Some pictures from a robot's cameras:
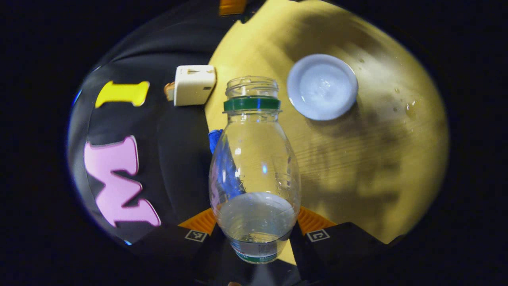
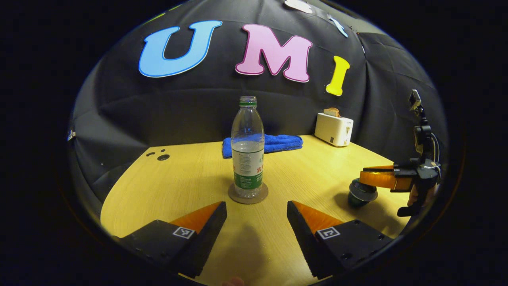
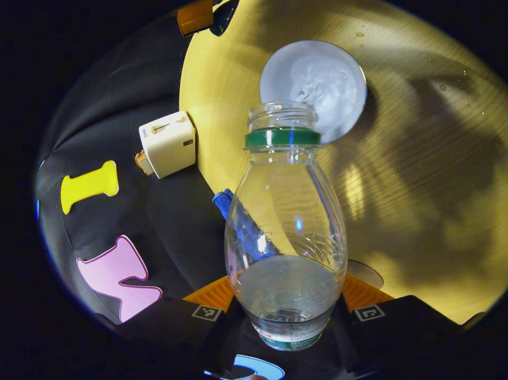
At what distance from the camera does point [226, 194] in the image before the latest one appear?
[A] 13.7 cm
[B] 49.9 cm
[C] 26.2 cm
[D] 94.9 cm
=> C
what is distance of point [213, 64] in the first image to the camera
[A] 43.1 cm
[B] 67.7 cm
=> A
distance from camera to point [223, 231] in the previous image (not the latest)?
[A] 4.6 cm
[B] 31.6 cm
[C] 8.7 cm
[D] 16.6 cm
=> D
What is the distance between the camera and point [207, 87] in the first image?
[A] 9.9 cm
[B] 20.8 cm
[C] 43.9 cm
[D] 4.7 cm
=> C
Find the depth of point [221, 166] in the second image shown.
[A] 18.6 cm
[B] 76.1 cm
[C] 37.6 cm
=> C
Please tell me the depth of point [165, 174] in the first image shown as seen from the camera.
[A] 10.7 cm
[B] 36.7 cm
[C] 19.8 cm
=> B
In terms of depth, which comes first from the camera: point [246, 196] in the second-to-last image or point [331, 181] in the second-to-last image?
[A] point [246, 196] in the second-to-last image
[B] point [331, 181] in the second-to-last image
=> A
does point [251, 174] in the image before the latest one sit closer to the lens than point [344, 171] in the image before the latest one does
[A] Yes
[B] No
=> A
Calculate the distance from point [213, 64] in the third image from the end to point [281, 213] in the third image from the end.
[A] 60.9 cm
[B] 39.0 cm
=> A
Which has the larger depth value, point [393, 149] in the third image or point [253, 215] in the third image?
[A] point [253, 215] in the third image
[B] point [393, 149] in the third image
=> B
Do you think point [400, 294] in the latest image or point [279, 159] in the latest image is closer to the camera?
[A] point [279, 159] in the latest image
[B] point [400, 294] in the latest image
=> A
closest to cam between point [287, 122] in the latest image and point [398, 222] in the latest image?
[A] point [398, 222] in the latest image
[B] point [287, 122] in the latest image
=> B
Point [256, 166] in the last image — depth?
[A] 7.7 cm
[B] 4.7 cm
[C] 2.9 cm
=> A
